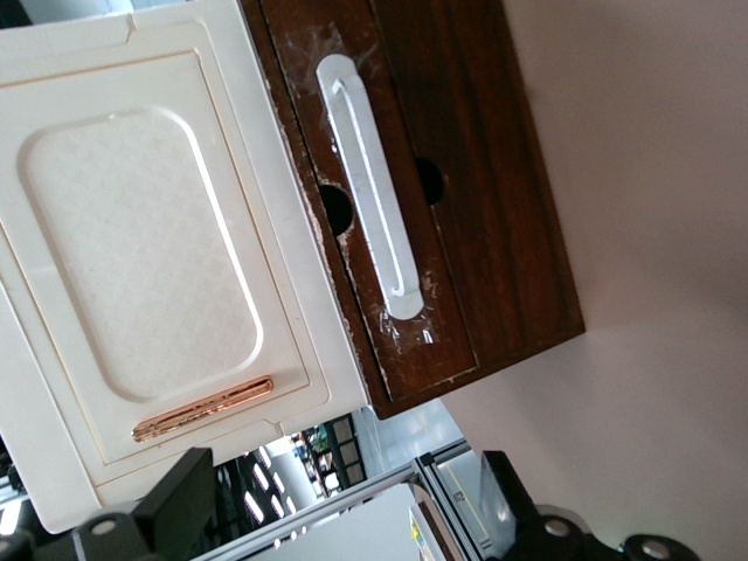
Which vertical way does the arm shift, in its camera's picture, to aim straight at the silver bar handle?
up

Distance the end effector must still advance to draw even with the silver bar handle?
19.4 centimeters

